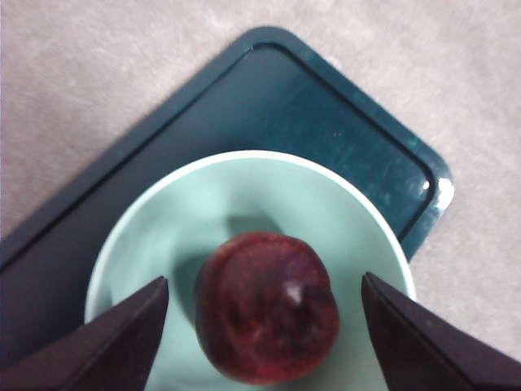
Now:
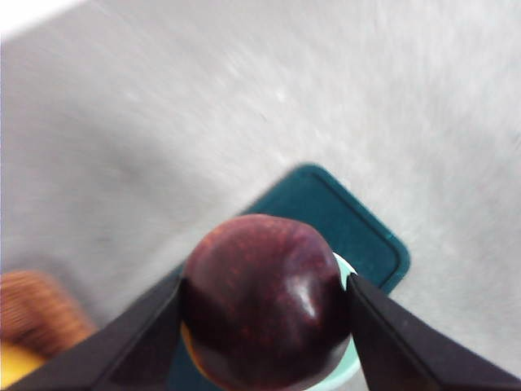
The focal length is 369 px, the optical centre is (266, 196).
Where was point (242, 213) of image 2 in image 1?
[149, 120]
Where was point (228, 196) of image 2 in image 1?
[116, 90]
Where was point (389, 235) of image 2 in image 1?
[412, 143]
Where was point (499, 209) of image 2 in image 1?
out of view
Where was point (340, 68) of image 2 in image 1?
out of view
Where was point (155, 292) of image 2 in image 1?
on the gripper
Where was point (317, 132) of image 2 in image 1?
out of view
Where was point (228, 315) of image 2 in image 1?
moved
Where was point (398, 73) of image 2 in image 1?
out of view
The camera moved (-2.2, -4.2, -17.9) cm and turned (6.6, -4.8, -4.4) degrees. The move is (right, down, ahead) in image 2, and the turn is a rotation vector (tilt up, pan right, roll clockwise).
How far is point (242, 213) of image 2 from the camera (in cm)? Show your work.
In image 1: (149, 120)
Lens distortion: small
Corrected for the turn = (149, 120) rotated by (-6.6, 4.8, 4.4) degrees = (188, 157)
Disparity in y = 157 - 213 = -56 px
Pixels from centre = 157 - 196 = -39 px
Depth = (focal length * move down - pixels from centre * move ahead) / disparity = (369 * (-4.2) - (-39) * (-17.9)) / (-56) = (-1549.8 - 698.1) / (-56) = -2247.9 / (-56) = 40.1 cm
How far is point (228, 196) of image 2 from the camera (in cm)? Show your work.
In image 1: (116, 90)
Lens distortion: small
Corrected for the turn = (116, 90) rotated by (-6.6, 4.8, 4.4) degrees = (161, 128)
Disparity in y = 128 - 196 = -68 px
Pixels from centre = 128 - 196 = -68 px
Depth = (focal length * move down - pixels from centre * move ahead) / disparity = (369 * (-4.2) - (-68) * (-17.9)) / (-68) = (-1549.8 - 1217.2) / (-68) = -2767 / (-68) = 40.7 cm
